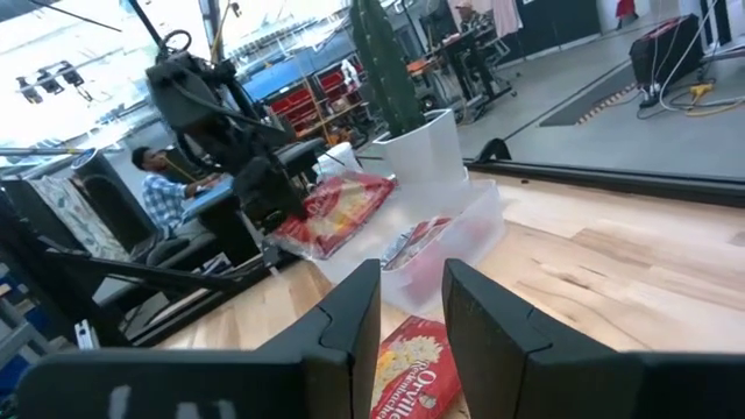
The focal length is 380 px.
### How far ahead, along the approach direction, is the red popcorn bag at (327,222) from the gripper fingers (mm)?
391 mm.

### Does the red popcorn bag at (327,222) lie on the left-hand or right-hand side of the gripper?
Left.

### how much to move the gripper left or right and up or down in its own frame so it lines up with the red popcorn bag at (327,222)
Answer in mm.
Left 83 mm and down 143 mm.

